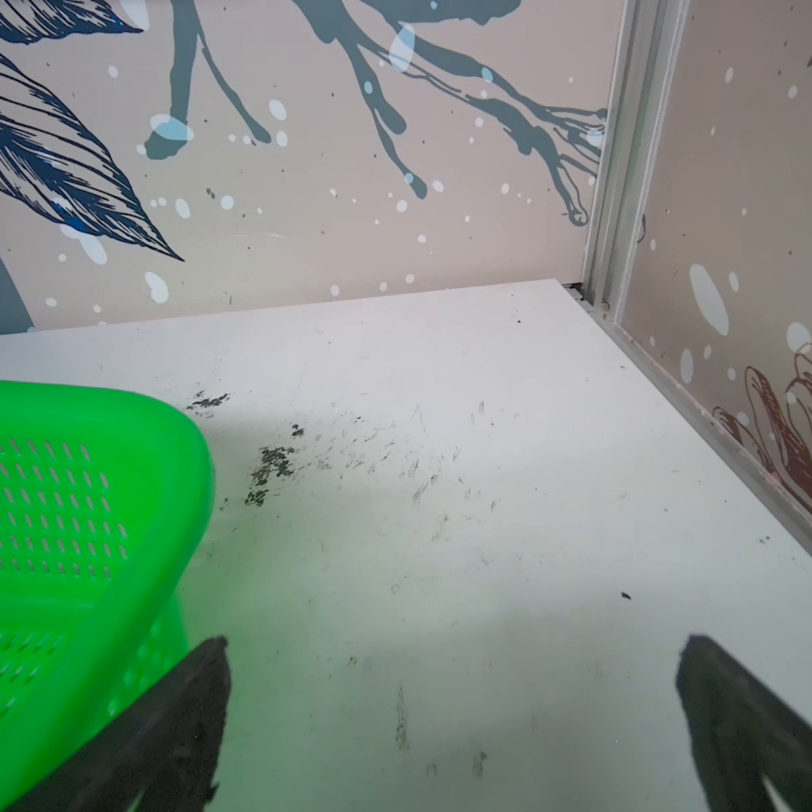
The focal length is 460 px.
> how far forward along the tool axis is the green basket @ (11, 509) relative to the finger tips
~9.2 cm
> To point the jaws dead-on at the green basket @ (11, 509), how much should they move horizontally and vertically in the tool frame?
19.5 cm to the left, then 3.9 cm down
